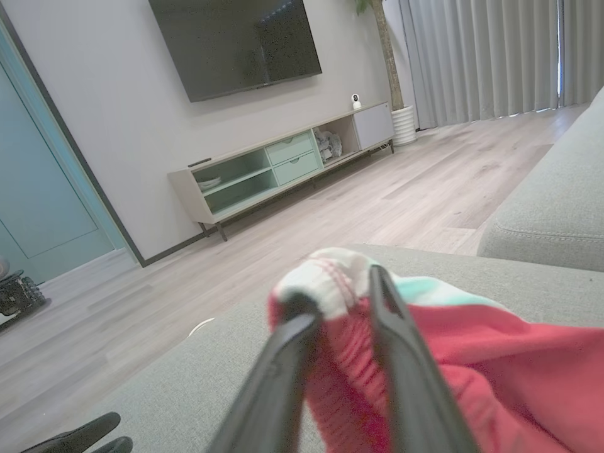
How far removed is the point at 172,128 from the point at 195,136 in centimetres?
15.1

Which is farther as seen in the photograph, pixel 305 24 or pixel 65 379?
pixel 305 24

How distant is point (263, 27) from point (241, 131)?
78.0 cm

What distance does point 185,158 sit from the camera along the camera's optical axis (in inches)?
89.61

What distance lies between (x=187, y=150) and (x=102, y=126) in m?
0.486

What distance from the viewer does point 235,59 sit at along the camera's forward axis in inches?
92.60

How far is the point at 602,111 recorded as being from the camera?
81.8 centimetres

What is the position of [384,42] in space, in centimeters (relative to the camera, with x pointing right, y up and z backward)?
(84.4, 188.5, -322.2)

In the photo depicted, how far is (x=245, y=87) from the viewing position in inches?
94.77

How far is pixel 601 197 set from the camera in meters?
0.402

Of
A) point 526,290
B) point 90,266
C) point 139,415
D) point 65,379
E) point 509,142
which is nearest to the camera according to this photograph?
point 526,290

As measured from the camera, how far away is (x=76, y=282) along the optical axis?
242.5cm

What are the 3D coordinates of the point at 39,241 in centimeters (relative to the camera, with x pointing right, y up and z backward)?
(-194.2, -12.0, -249.9)

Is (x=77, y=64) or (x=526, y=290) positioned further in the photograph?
(x=77, y=64)

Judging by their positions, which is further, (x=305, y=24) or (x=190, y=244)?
(x=305, y=24)

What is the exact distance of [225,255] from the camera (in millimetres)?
1896

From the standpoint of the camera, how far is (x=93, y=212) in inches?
104.27

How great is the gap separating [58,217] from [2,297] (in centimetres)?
72.1

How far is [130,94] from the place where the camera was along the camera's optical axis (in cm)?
207.0

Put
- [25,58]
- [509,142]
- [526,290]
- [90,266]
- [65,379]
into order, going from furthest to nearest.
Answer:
[90,266] > [509,142] > [25,58] > [65,379] > [526,290]

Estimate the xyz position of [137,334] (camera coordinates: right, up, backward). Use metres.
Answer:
(-0.678, -0.450, -1.337)

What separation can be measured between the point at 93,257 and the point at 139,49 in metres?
1.653

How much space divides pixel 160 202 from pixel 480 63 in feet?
10.874
